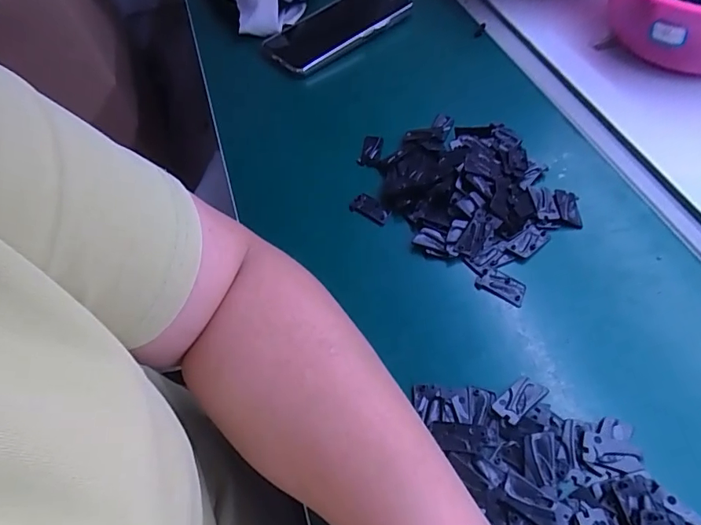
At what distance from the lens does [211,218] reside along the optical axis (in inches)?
10.46

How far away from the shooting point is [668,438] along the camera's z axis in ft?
0.892

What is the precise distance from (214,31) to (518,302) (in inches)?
18.68

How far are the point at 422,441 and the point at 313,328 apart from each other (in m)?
0.075

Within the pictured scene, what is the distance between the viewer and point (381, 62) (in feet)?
1.756

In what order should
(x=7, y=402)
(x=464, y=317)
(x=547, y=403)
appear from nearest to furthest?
(x=7, y=402) < (x=547, y=403) < (x=464, y=317)

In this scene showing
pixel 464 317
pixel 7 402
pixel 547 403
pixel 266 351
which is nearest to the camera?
pixel 7 402

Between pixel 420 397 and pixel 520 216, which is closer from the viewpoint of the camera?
pixel 420 397

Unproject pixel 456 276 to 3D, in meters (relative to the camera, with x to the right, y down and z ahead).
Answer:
(0.076, 0.010, 0.346)

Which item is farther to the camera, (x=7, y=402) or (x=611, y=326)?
(x=611, y=326)

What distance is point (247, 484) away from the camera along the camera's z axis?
326mm

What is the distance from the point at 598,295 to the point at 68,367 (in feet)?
1.015

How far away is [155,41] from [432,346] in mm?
892

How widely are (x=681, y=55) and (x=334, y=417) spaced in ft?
1.343

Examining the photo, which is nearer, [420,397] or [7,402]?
[7,402]

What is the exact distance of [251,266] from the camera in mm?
269

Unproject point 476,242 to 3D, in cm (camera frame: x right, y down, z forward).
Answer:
(9.1, -1.4, 35.0)

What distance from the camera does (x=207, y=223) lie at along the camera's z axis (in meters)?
0.258

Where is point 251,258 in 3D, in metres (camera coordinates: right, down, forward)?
(-0.056, -0.002, 0.271)

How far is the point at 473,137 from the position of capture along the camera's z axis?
0.406 metres

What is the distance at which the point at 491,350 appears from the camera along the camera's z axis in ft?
1.019

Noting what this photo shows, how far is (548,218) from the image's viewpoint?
358mm
